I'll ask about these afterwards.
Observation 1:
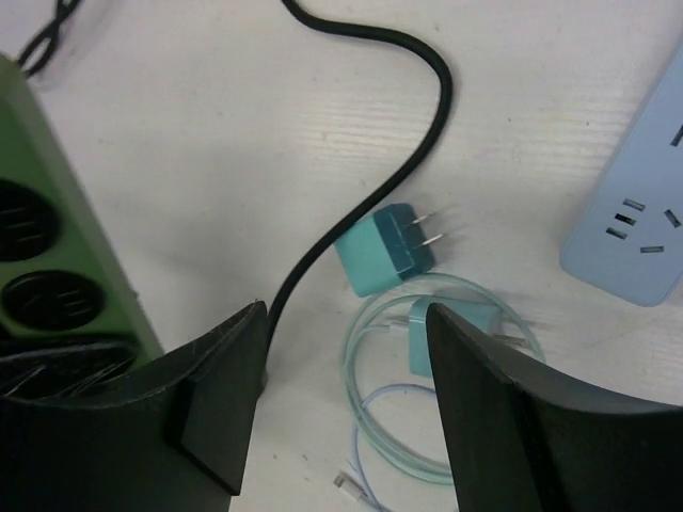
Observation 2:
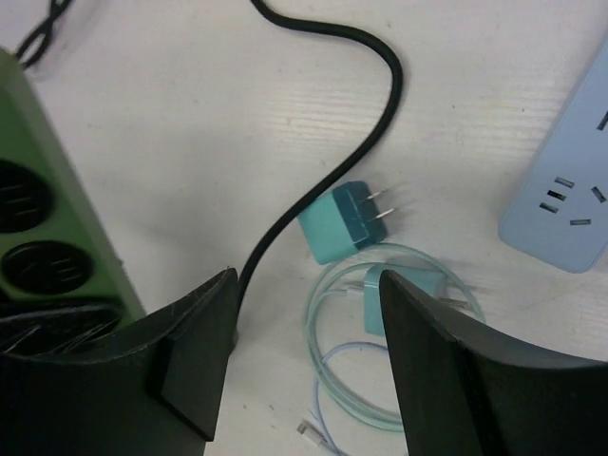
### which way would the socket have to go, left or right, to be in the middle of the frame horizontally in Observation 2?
Left.

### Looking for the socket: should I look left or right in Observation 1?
Right.

